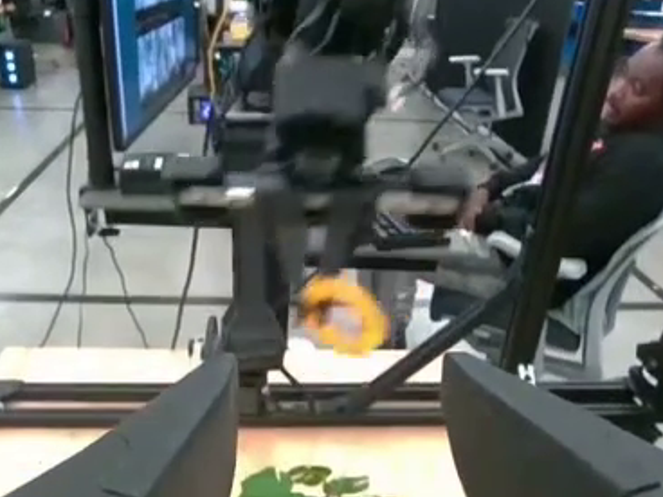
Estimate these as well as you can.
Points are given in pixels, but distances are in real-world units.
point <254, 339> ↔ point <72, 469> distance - 69.7 centimetres
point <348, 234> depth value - 34.3 centimetres
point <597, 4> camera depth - 61.3 centimetres
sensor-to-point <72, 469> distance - 6.1 centimetres
